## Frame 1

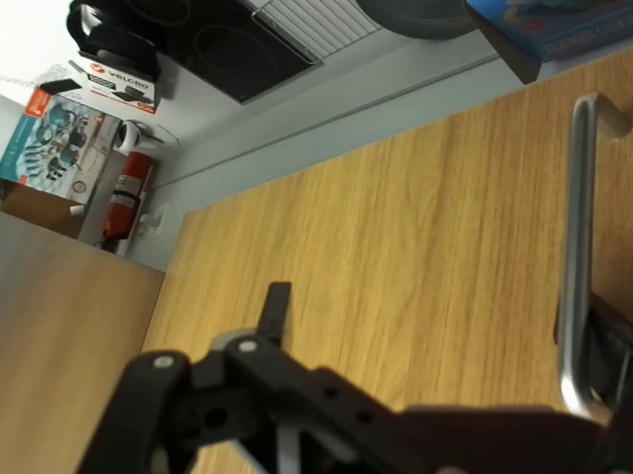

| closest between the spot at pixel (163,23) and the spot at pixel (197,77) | spot at pixel (163,23) |
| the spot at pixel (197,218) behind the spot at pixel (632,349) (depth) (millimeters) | 365 |
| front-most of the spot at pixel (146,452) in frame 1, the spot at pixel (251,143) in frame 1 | spot at pixel (146,452) in frame 1 |
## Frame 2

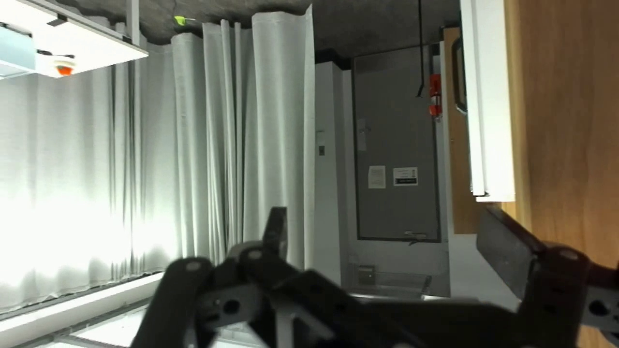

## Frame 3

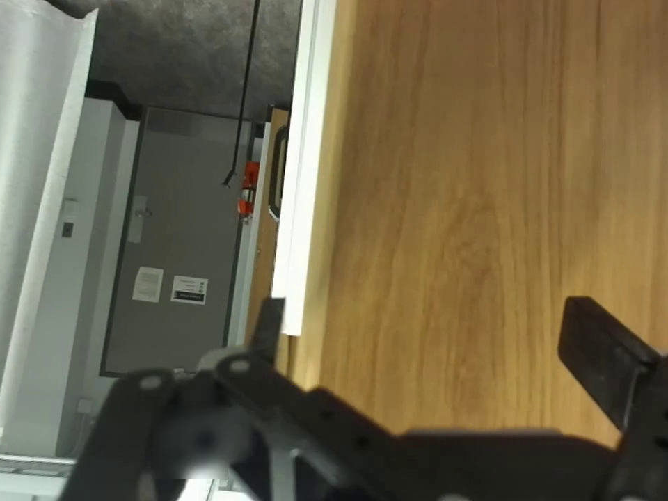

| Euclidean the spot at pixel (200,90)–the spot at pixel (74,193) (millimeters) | 1620 |
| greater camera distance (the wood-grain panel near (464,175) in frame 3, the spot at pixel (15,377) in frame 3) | spot at pixel (15,377) in frame 3 |
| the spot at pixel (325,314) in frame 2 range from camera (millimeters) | 82 |
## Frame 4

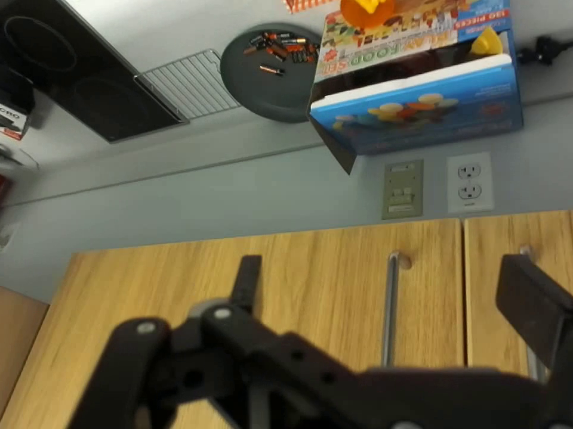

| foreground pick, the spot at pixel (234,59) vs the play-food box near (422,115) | play-food box near (422,115) |
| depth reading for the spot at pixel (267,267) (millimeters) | 381 |
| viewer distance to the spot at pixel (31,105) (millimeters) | 1150 |
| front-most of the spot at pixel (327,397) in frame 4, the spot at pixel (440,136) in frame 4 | spot at pixel (327,397) in frame 4 |
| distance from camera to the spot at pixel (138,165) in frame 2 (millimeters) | 4245 |
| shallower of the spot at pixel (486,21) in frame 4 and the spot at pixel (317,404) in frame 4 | spot at pixel (317,404) in frame 4 |
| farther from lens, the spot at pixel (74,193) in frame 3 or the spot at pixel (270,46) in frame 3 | spot at pixel (74,193) in frame 3 |
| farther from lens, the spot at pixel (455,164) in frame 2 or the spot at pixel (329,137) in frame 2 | spot at pixel (329,137) in frame 2 |
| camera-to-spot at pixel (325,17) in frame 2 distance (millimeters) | 4057 |
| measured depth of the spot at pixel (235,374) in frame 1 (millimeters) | 110 |
